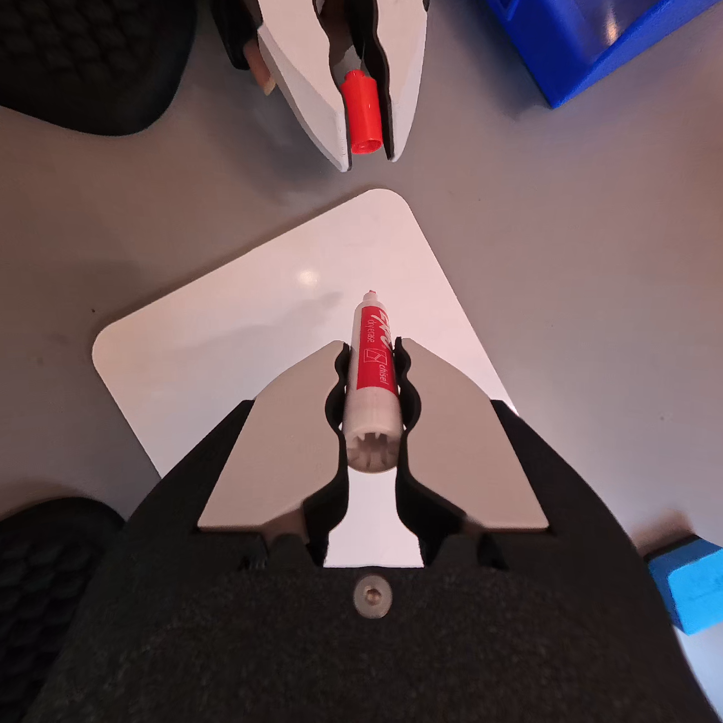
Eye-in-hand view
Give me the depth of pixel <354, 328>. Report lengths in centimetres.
14.4cm
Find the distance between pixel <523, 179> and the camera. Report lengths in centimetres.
23.3cm
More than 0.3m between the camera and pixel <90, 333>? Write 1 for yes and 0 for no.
0
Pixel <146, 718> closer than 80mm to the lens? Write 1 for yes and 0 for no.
1
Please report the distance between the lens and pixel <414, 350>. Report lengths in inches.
4.6in
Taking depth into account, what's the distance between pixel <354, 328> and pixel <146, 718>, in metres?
0.121m
